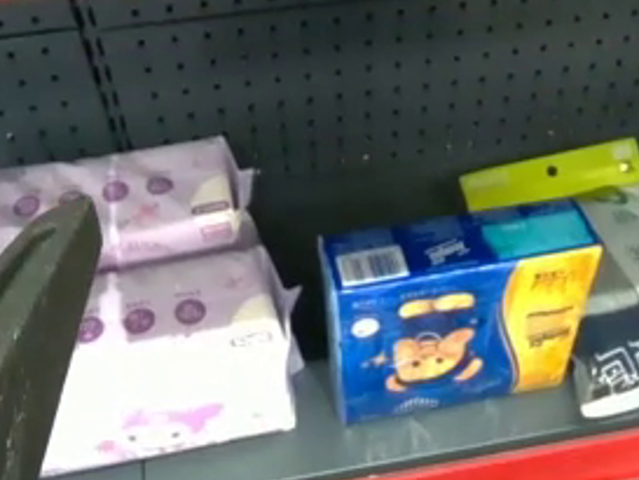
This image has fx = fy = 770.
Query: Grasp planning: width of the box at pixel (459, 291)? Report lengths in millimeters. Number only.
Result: 161
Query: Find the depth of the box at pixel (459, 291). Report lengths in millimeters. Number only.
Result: 449
